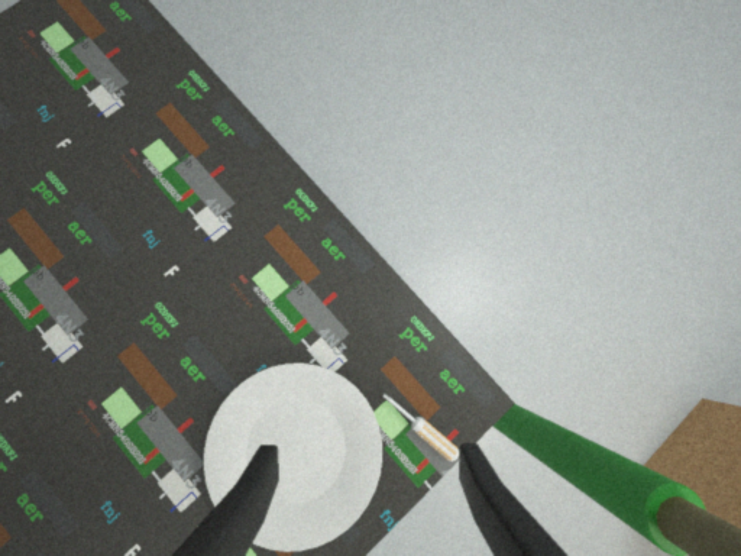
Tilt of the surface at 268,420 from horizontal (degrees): 1°
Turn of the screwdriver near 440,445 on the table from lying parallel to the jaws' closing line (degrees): 40°
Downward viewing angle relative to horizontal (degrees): 81°
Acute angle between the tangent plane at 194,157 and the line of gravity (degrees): 90°
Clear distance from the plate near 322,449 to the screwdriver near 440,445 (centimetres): 2 centimetres
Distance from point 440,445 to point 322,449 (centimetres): 16 centimetres
